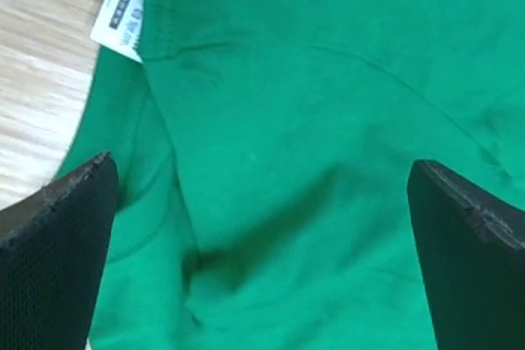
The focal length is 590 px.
Q1. Would the gripper have to move left or right to meet the green cloth at (360, 14)?
A1. Right.

Q2. Along the approach axis only, how far from the fingertips to the green cloth at (360, 14), in millimetres?
A2. 106 mm.

